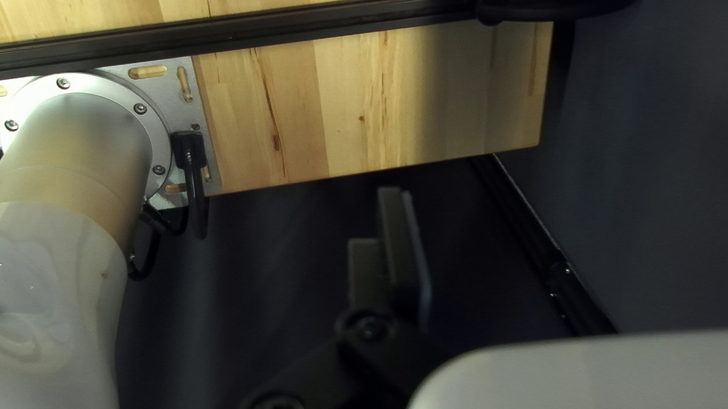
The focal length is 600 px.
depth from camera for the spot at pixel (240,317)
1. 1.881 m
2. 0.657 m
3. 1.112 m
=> 2
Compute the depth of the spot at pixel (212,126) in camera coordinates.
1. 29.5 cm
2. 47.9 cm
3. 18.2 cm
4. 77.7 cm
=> 2
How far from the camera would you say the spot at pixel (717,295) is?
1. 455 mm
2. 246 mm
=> 1
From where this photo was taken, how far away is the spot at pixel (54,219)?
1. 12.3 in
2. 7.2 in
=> 1
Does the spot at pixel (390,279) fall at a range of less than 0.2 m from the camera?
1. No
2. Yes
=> 2
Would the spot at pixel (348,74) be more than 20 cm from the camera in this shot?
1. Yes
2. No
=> 1
